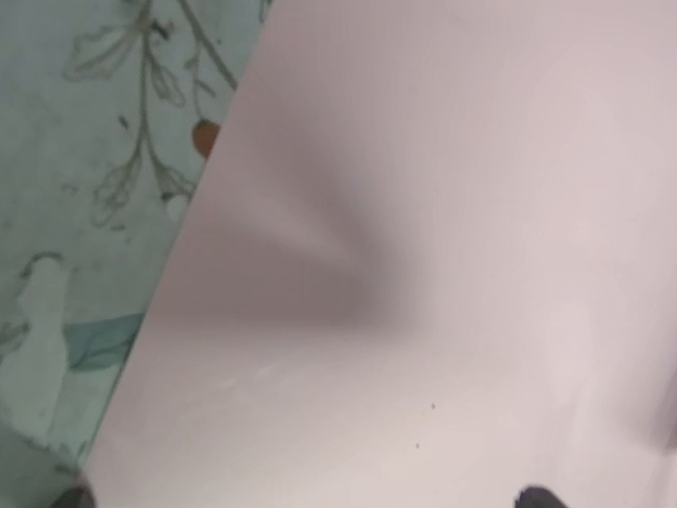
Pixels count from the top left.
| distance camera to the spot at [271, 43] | 8.6 cm |
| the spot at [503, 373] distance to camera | 14.7 cm |
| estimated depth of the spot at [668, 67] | 13.5 cm |
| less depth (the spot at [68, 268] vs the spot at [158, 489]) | the spot at [68, 268] |
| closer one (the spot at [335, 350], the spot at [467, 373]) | the spot at [335, 350] |
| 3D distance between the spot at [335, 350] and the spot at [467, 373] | 4.2 cm |
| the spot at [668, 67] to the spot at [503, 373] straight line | 8.3 cm |
